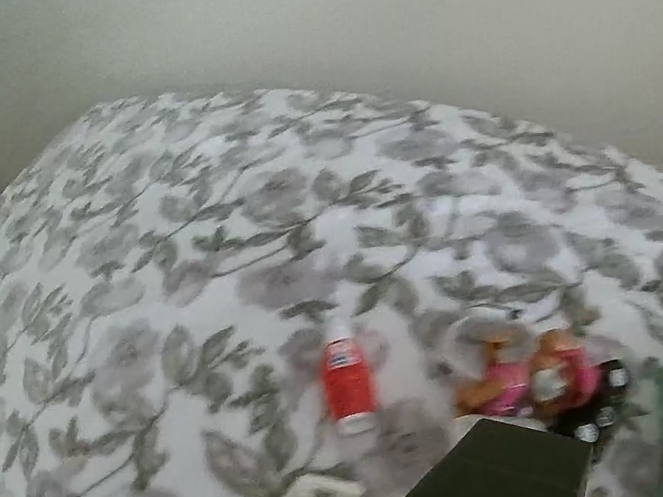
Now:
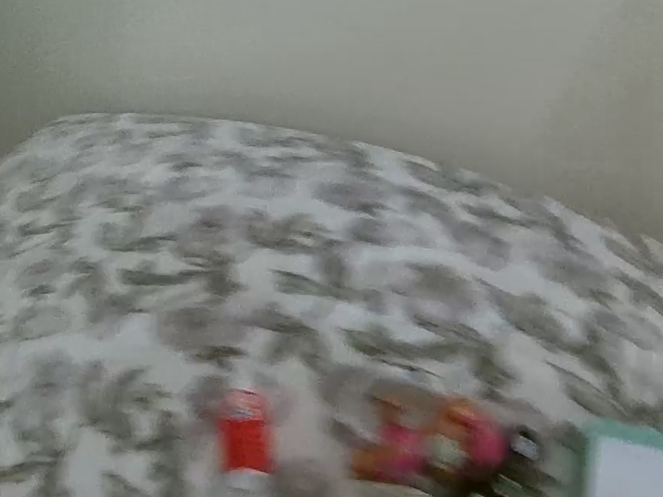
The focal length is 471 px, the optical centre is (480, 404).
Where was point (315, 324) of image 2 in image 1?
[402, 274]
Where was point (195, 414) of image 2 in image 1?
[292, 367]
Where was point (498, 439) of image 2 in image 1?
[590, 371]
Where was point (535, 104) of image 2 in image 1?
[586, 55]
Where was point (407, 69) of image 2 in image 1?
[455, 28]
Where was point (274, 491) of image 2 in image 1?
[380, 433]
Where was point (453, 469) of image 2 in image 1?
[554, 400]
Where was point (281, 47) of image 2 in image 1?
[323, 15]
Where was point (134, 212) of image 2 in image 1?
[196, 184]
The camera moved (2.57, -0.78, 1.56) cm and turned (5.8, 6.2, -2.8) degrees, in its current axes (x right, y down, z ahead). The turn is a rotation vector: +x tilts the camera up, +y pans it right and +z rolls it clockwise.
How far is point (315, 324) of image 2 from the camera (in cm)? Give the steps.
In image 1: (402, 274)
Lens distortion: too large to triangulate
Depth ≈ 29.3 cm
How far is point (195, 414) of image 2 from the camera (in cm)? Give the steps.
In image 1: (292, 367)
Lens distortion: too large to triangulate
Depth ≈ 24.0 cm
